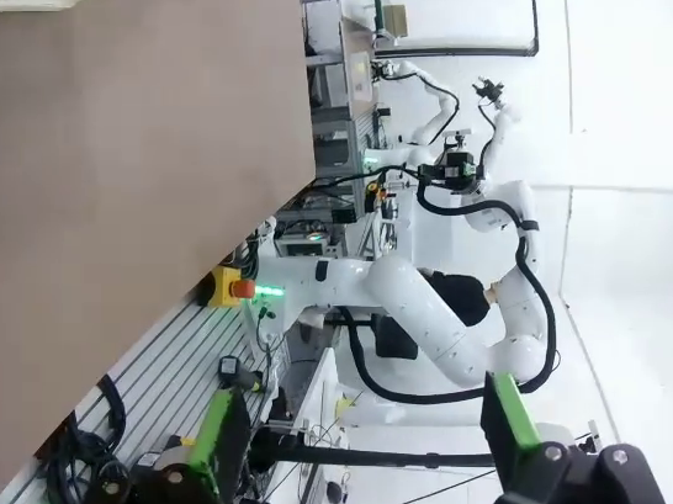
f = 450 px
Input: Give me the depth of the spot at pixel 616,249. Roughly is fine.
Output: Looks like 13 feet.
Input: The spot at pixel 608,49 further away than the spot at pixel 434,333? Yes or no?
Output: yes
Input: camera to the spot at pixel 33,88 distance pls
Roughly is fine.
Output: About 1 foot.
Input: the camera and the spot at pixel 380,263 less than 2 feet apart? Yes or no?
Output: no
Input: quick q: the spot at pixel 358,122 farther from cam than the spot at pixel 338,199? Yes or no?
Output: no
